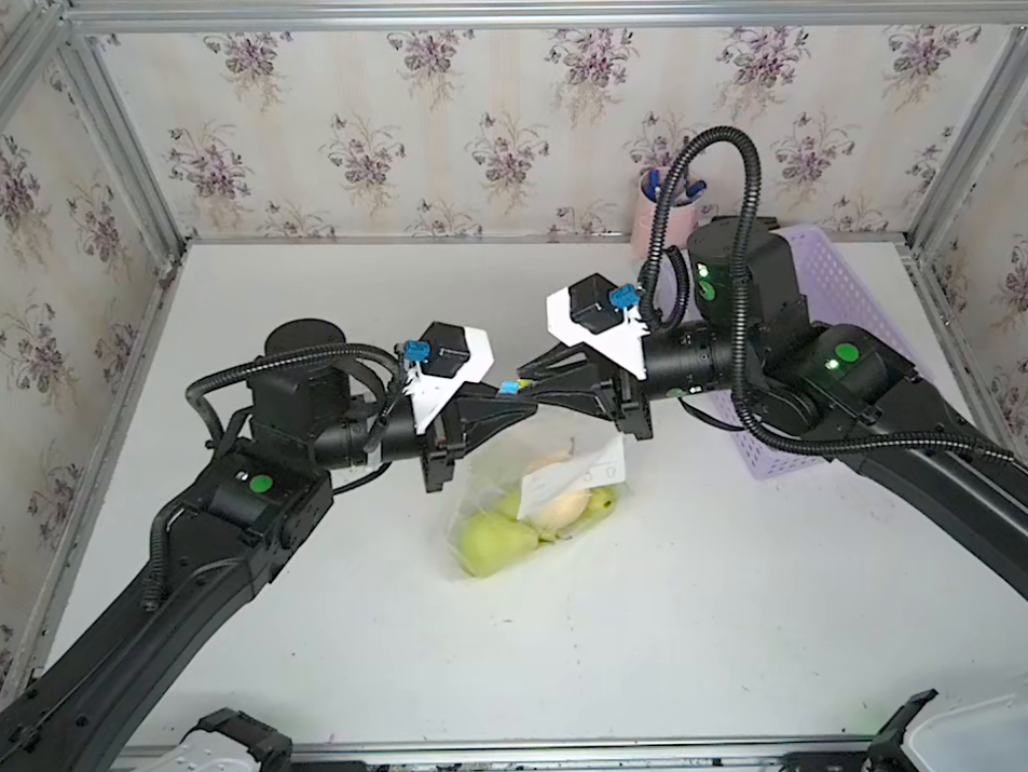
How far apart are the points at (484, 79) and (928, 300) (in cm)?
73.9
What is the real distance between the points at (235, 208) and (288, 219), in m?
0.08
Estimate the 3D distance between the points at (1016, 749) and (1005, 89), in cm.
83.7
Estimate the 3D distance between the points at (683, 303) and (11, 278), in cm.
76.4
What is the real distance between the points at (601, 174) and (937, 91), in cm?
47.4
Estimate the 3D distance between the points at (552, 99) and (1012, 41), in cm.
59.6
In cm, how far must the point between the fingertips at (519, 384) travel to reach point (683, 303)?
14.7
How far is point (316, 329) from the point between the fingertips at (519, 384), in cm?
16.8
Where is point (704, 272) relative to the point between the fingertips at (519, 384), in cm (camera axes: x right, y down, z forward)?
13.0, -8.6, -9.4
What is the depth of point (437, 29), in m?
1.02
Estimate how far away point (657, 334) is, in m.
0.58
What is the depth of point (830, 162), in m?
1.19
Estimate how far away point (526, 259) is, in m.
1.24
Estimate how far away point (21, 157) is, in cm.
91.3
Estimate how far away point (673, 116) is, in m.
1.12
